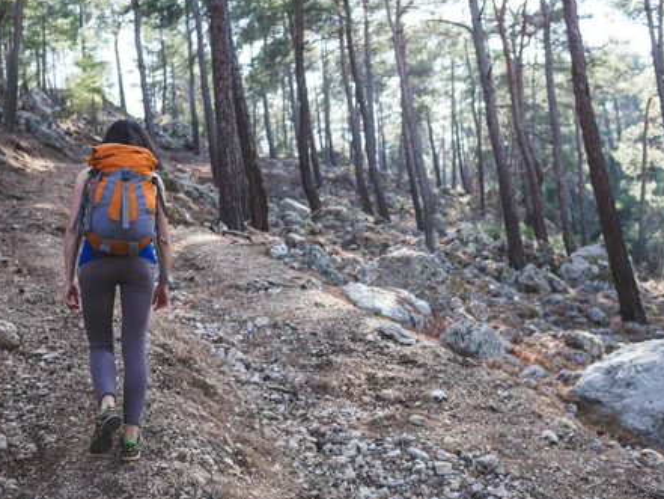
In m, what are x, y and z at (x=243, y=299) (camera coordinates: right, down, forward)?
(-0.98, 0.55, 6.54)

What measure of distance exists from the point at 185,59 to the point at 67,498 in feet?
109

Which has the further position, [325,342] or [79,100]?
[79,100]

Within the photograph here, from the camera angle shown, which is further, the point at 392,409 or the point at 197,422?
the point at 392,409

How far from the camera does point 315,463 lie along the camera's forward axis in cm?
378

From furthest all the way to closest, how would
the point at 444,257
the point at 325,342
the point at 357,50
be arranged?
the point at 357,50 → the point at 444,257 → the point at 325,342

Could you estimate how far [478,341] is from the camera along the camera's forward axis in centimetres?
608

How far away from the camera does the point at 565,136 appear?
127ft

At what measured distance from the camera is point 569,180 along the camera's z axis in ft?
129

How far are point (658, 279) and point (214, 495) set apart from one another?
23856mm

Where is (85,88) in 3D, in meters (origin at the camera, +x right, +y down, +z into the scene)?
(-9.00, -5.88, 21.48)

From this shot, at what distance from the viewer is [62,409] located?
11.2 ft

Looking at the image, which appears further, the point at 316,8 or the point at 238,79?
the point at 316,8

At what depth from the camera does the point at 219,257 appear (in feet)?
26.8

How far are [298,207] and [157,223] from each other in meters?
13.4

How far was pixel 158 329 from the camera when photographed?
4902mm

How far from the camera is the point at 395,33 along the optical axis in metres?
17.2

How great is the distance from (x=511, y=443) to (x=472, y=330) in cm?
212

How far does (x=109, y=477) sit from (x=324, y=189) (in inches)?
860

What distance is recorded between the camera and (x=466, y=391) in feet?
16.1

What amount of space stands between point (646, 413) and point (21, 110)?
1933 centimetres

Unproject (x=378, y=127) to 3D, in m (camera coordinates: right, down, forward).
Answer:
(2.99, -7.80, 37.50)

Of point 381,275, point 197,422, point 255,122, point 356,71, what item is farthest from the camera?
point 255,122
